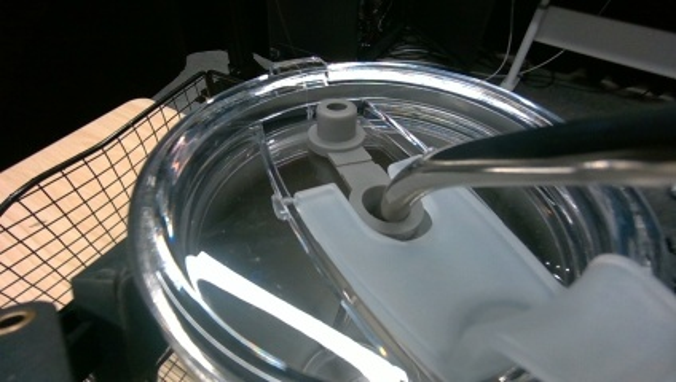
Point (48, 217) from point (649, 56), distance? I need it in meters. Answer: Straight line: 1.83 m.
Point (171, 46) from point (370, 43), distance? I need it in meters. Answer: Straight line: 0.88 m.
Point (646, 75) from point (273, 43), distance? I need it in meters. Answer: Straight line: 1.69 m.
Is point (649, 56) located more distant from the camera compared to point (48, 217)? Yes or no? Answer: Yes
